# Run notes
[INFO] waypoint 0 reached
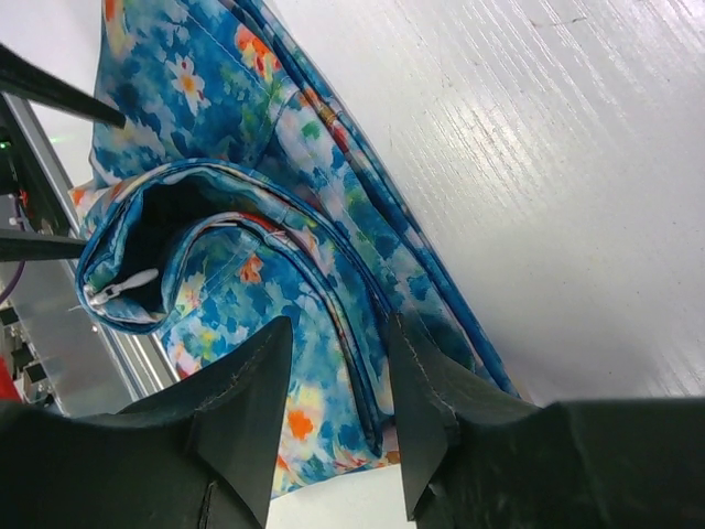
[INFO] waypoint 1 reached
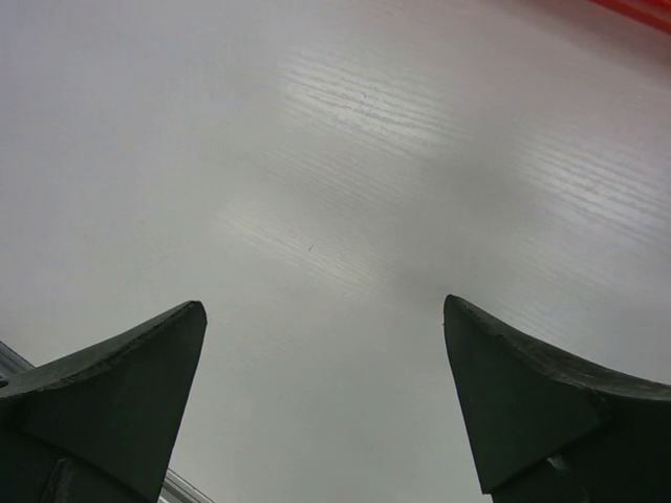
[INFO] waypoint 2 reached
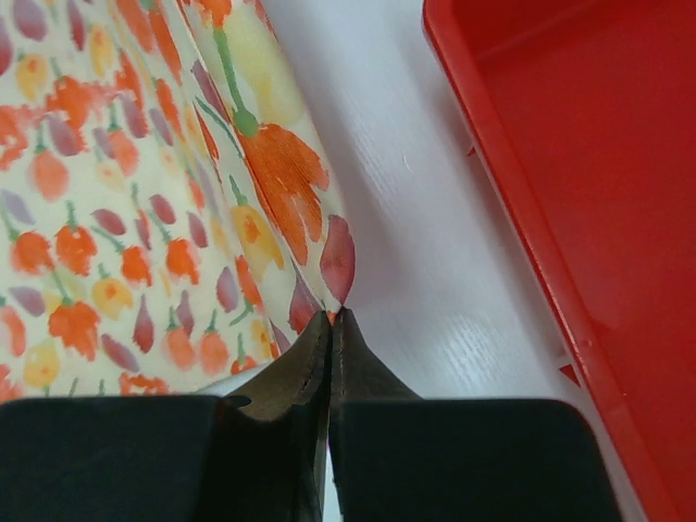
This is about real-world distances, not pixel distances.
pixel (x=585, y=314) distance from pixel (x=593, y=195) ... 0.098 m
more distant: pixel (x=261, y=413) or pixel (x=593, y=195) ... pixel (x=593, y=195)
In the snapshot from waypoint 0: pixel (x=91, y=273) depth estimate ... 0.149 m
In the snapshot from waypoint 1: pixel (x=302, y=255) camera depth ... 0.311 m
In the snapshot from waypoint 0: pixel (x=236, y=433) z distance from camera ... 0.079 m
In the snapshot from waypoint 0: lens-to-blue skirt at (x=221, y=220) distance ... 0.169 m
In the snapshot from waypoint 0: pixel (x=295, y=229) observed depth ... 0.167 m
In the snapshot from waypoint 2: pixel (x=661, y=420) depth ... 0.267 m
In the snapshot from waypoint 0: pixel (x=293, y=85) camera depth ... 0.150 m
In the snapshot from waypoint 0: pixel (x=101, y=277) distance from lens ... 0.150 m
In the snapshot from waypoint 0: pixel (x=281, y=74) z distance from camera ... 0.151 m
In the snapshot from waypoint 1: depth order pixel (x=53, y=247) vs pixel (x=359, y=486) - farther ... pixel (x=53, y=247)
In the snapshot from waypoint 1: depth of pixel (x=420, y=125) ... 0.263 m
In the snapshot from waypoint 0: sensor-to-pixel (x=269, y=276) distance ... 0.189 m
